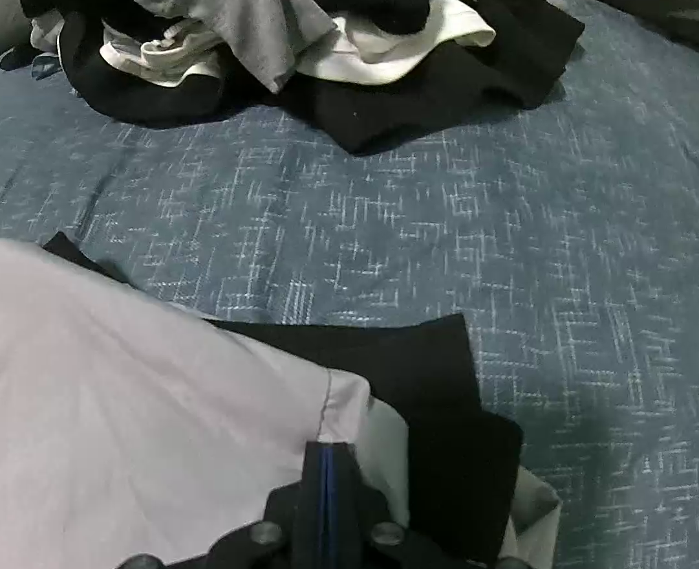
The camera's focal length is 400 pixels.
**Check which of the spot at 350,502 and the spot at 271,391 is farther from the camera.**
The spot at 271,391

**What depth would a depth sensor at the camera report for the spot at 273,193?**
17.0 centimetres

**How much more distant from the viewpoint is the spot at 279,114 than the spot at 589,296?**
5.4 centimetres

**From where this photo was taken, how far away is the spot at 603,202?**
17.1 centimetres

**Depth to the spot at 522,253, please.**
15.5 centimetres

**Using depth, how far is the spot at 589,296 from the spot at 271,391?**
13.1 centimetres

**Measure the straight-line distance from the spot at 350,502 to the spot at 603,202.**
18.4 centimetres

